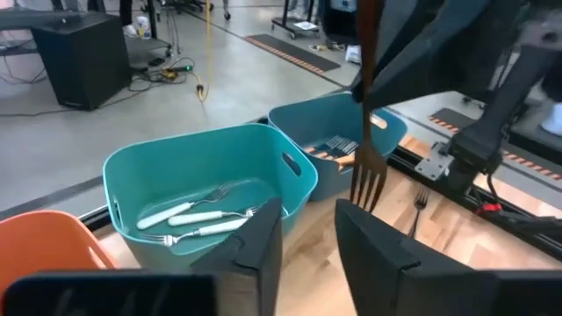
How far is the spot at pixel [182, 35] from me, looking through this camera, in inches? 148.7in.
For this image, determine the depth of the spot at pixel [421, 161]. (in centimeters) 66.7cm.
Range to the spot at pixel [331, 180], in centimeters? 50.4cm.
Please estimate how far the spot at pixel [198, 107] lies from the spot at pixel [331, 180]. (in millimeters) 2155mm.
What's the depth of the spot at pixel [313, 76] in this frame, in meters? 3.317m.
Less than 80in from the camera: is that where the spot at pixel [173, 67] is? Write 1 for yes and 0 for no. 0
